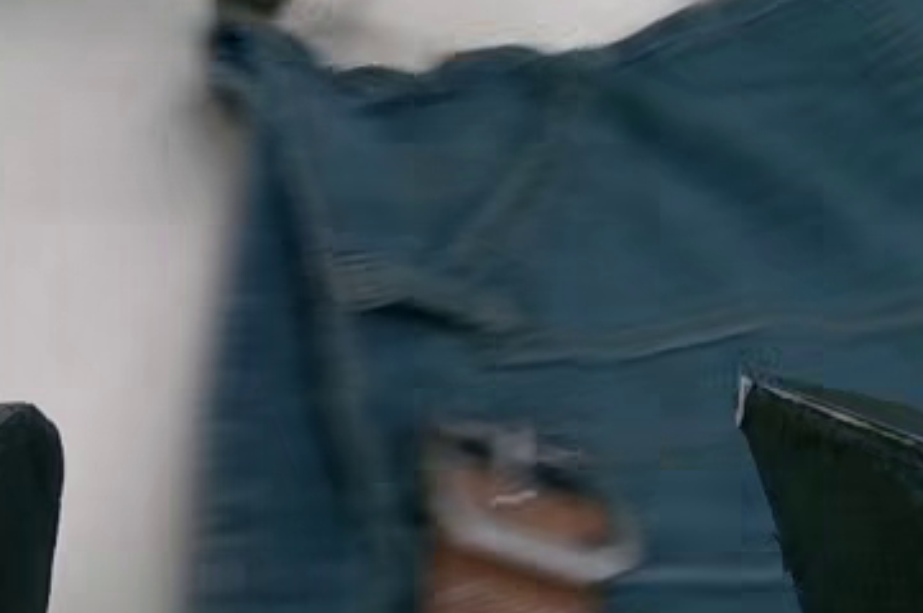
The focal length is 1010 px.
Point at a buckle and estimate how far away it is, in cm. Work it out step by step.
Location: (512, 501)
Endpoints: (425, 464), (640, 539)
Apparent size = sqrt((640 - 425)**2 + (539 - 464)**2) = 228 px
Actual size ~ 4.6 cm
Distance = focal length * actual size / apparent size = 1010 * 4.6 / 228 = 20.4 cm
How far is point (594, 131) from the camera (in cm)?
29.3
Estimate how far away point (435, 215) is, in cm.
25.7
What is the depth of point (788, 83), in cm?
31.6
